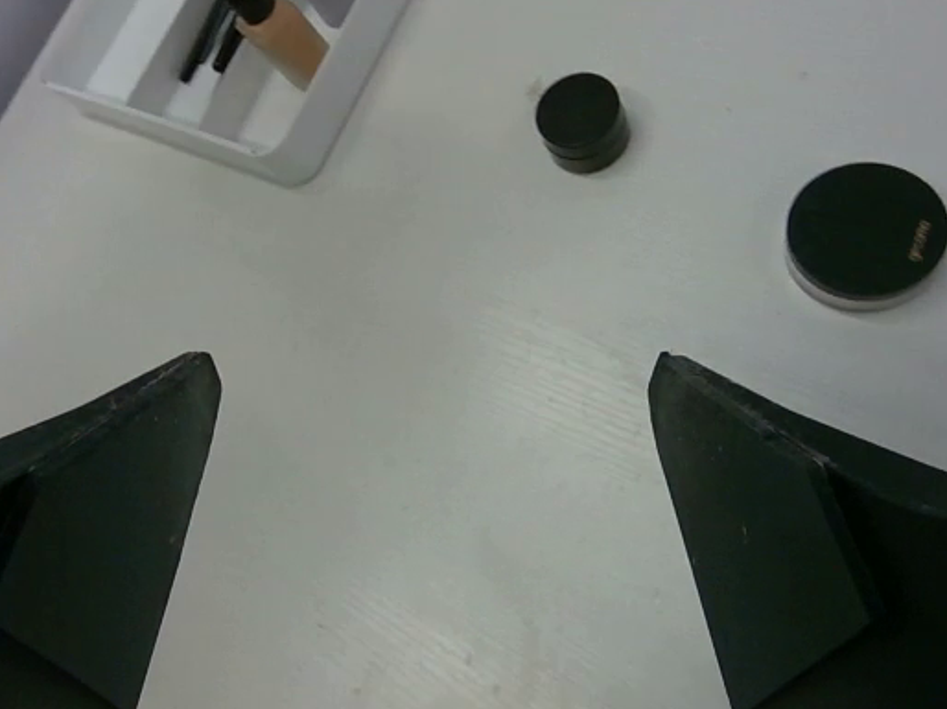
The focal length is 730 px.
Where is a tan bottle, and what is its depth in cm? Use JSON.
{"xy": [273, 23], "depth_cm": 43.2}
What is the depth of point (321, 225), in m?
0.455
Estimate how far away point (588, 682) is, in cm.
31.1
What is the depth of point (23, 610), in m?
0.082
